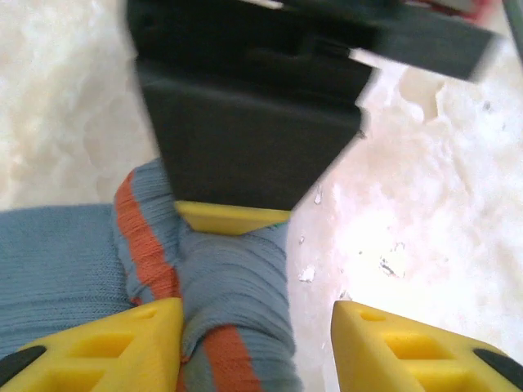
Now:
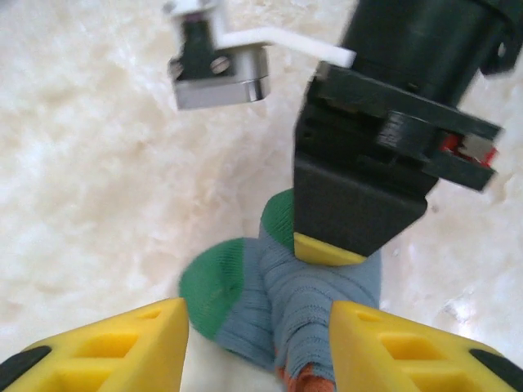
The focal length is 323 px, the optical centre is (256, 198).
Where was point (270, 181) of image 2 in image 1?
[135, 115]
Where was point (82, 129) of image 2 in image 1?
out of view
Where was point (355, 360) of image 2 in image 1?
on the gripper
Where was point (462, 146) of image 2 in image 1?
moved
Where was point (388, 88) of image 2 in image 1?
out of view
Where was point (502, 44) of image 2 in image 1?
moved
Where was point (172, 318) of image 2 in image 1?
on the gripper
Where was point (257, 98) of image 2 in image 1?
moved
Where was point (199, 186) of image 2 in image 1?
[20, 132]
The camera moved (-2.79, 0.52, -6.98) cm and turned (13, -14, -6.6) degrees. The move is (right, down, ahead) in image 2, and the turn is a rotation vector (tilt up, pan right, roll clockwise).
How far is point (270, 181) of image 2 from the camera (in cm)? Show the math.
In image 1: (135, 115)
Lens distortion: small
With the camera's turn undone = (135, 115) rotated by (-13, 14, 6.6) degrees = (227, 185)
Disparity in x = 227 − 270 = -43 px
Pixels from centre = 227 − 256 = -29 px
Depth = (focal length × move right − pixels from centre × move ahead) / disparity = (323 × (-2.79) − (-29) × (-6.98)) / (-43) = (-901.17 − 202.42) / (-43) = -1103.59 / (-43) = 25.7 cm
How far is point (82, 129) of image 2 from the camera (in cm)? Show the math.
In image 1: out of view, so can't triangulate
Depth by eye ≈ 30.5 cm
